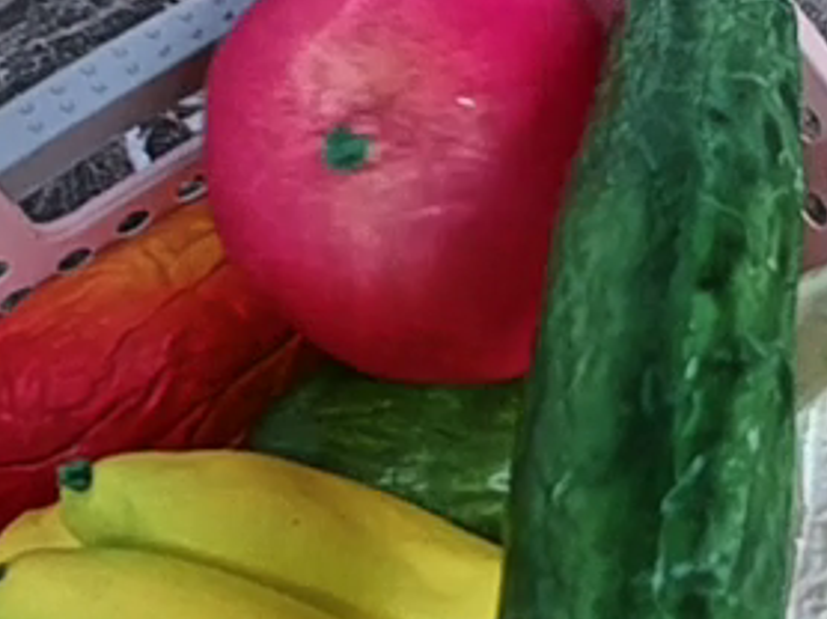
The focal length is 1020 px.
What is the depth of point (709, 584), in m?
0.089
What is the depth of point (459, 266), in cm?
13.5
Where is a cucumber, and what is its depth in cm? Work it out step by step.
Location: (649, 492)
Edge pixels: (512, 499), (791, 528)
Span in pixels = √((791 - 512)² + (528 - 499)²) = 281 px
Real span ≈ 2.7 cm
Depth = focal length × real span / span in pixels = 1020 × 2.7 / 281 = 9.8 cm
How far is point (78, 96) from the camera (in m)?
0.154
